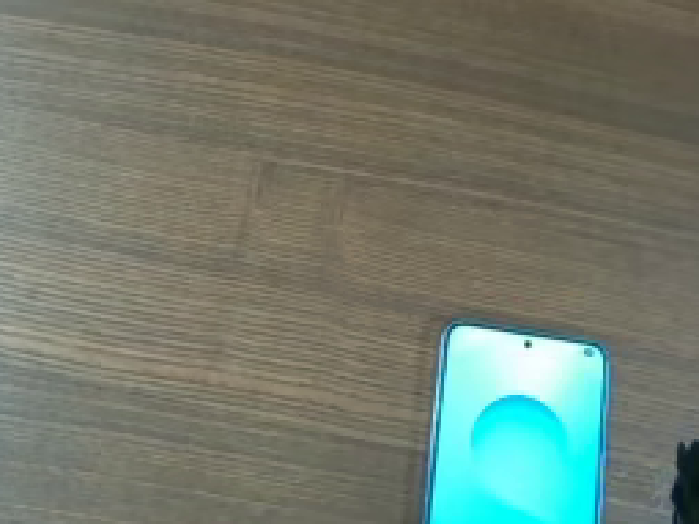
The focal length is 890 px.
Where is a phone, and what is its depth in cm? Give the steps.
Pixel: (516, 445)
Edges: (425, 491), (600, 502)
Apparent size = sqrt((600 - 425)^2 + (502 - 491)^2) = 175 px
Actual size: about 7.1 cm
Distance = focal length * actual size / apparent size = 890 * 7.1 / 175 = 36.1 cm
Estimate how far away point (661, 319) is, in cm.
38.2
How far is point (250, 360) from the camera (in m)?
0.357
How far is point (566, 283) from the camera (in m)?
0.380
